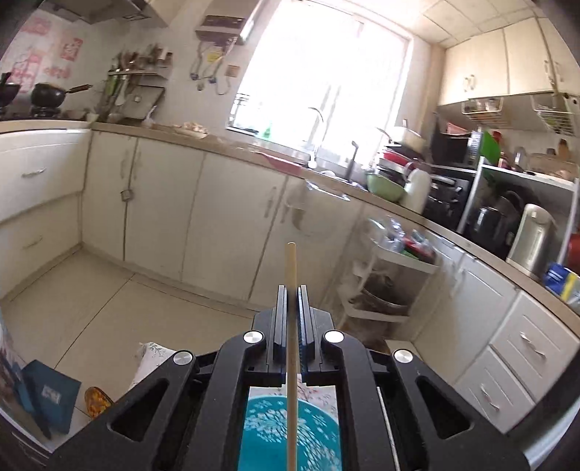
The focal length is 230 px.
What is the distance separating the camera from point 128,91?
1.012 m

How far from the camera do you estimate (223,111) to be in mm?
1290

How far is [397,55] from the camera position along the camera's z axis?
3.989 ft

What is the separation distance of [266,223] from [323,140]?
828 mm

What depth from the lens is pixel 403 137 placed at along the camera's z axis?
118.3cm

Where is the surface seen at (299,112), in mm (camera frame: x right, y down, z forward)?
(69, -841, 1383)

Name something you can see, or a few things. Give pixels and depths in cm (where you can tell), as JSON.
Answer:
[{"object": "single wooden chopstick", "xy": [290, 268]}, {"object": "teal cut-out basket", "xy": [265, 440]}, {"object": "green bowl", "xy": [385, 185], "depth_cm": 104.6}, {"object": "blue box", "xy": [51, 397]}, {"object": "white rack", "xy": [393, 275]}]

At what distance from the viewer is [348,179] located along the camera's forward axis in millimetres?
1387

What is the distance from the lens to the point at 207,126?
130.7 centimetres

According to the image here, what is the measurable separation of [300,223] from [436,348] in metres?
0.805

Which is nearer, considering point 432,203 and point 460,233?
point 460,233

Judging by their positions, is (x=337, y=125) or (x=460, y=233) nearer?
(x=460, y=233)

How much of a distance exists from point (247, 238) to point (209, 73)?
117.1 cm

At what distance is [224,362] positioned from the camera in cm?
6.5

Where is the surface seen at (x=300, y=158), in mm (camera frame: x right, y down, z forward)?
(72, -518, 1448)

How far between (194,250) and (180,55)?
138.0cm

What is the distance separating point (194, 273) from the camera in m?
1.057

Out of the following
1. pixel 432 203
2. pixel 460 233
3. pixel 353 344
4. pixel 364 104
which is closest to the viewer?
pixel 353 344
